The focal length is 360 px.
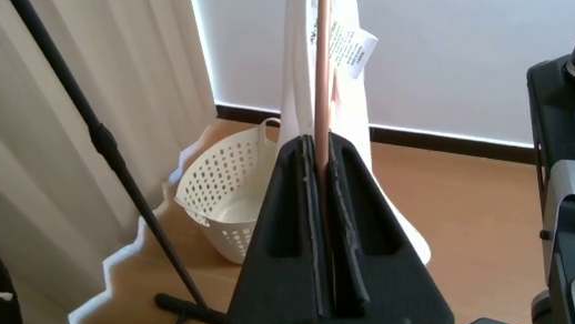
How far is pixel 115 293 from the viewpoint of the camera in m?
1.208

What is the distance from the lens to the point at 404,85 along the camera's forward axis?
1285mm

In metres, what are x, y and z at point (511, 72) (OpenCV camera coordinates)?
(0.713, -0.285, 1.129)

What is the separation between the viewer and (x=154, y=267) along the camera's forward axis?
1266 mm

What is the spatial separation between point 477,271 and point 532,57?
0.674m

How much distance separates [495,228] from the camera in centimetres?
116.5

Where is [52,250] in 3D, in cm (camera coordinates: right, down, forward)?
(-66.2, 24.9, 100.6)

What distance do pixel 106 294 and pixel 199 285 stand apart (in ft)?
1.074

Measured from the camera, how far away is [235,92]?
5.188 ft

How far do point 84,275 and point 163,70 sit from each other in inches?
28.35

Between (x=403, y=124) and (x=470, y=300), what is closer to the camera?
(x=470, y=300)

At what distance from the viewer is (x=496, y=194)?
1254mm

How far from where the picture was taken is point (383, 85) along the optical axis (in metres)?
1.312

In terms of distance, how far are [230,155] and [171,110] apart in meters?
0.288

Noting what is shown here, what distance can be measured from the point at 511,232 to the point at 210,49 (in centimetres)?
127.6

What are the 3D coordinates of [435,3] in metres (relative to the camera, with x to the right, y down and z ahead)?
(0.440, -0.470, 1.056)

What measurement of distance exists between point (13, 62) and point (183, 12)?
2.120ft

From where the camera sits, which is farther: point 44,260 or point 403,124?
point 403,124

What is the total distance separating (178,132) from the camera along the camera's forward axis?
1417 mm

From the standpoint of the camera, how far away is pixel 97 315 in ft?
3.798

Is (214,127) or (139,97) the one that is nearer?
(139,97)
